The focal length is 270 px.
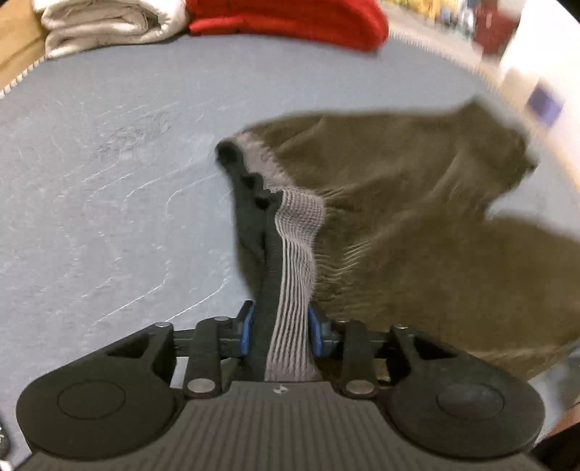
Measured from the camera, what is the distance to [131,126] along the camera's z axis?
34.7cm

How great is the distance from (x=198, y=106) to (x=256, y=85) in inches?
5.16

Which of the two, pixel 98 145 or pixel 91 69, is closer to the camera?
pixel 98 145

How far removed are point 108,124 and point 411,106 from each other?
619mm

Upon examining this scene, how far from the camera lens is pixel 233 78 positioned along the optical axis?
458 millimetres

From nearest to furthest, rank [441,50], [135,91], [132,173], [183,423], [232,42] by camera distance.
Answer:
1. [183,423]
2. [132,173]
3. [135,91]
4. [232,42]
5. [441,50]

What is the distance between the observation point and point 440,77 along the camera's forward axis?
71.8cm

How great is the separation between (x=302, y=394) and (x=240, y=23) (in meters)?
0.864

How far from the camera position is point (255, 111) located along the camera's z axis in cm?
39.6

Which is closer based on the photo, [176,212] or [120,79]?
[176,212]

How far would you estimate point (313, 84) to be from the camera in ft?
1.567

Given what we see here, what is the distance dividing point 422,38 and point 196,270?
1542 millimetres

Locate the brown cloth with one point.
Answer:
(416, 202)

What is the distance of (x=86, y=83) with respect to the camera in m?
0.426

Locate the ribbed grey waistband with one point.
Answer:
(295, 253)

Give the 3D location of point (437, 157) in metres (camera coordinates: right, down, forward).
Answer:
(0.266, -0.154, 0.393)

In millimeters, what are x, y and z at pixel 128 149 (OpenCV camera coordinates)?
(-220, -138, 319)

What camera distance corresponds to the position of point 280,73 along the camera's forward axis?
1.613 feet

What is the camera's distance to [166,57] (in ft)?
1.663
